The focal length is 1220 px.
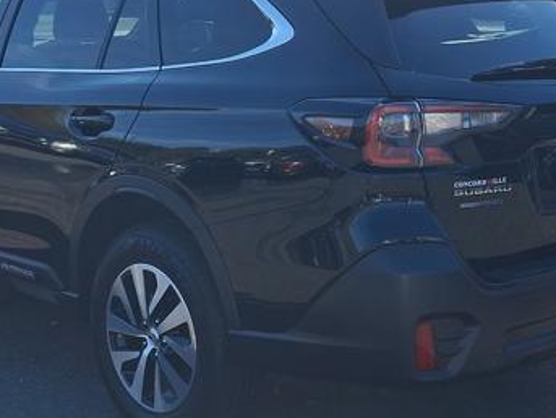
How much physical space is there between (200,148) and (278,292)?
54 cm

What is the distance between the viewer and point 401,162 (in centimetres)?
350

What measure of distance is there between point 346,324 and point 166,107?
3.27 feet

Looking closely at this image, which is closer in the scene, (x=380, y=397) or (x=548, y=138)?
(x=548, y=138)

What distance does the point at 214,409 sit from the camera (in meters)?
4.03

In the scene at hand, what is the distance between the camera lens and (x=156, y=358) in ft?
13.8

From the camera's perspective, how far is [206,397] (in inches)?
158

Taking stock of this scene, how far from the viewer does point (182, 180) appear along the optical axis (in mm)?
3959

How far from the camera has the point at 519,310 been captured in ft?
11.9

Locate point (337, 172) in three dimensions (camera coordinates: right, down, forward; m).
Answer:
(0.17, -0.11, 3.55)

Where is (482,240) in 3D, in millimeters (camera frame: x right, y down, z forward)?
(597, 92, 3610)

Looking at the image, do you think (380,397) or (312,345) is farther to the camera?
(380,397)

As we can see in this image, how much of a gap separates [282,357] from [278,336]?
2.6 inches

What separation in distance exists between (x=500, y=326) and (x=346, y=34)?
0.98 meters

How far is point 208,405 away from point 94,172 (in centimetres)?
92

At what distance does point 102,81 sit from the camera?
4.36 metres

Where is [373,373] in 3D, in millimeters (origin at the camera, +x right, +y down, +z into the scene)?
(280, 483, 3620)

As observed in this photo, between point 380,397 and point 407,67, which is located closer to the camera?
point 407,67

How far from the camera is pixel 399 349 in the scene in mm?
3535

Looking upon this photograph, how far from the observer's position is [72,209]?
14.6 ft

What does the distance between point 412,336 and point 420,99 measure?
0.68 metres
